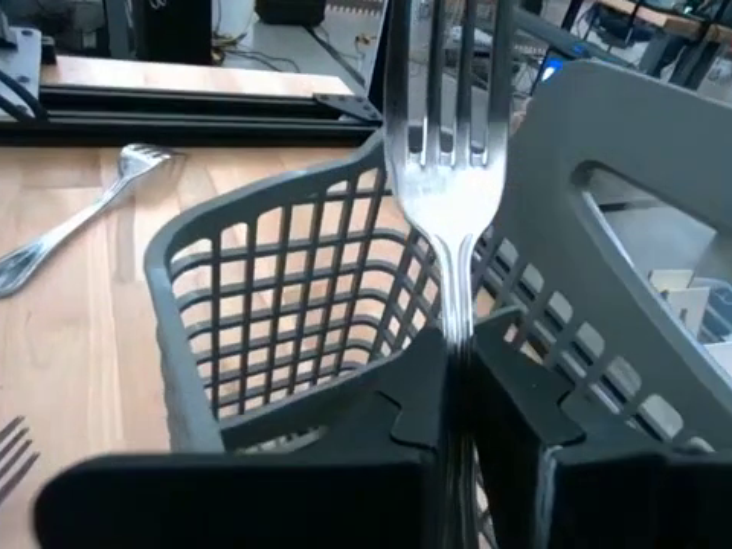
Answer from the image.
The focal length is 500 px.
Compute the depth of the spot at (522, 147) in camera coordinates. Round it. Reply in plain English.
The spot at (522, 147) lies at roughly 5 inches from the camera.

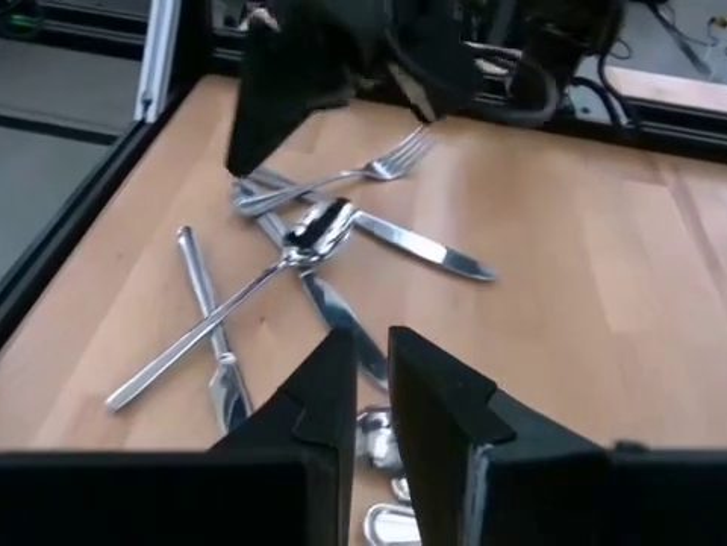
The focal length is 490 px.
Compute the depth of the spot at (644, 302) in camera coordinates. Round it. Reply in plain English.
The spot at (644, 302) lies at roughly 15 inches from the camera.

